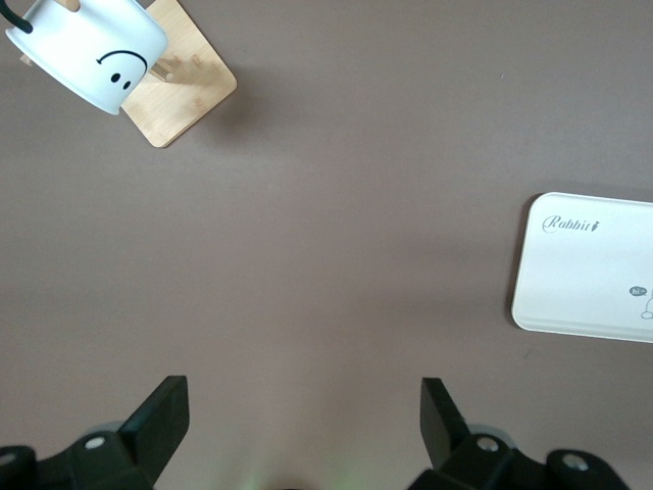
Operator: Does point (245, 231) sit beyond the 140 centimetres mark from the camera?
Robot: no
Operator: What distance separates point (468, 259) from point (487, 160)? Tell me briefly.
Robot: I get 15.6 centimetres.
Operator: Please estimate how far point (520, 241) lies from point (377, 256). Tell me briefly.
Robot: About 22.9 centimetres, straight-line.
